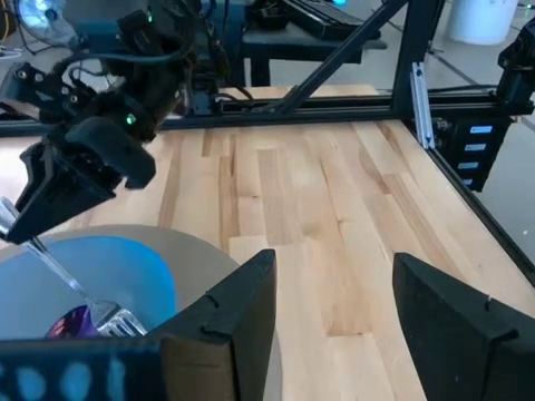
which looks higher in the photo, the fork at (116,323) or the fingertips the fingertips
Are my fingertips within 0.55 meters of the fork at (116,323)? yes
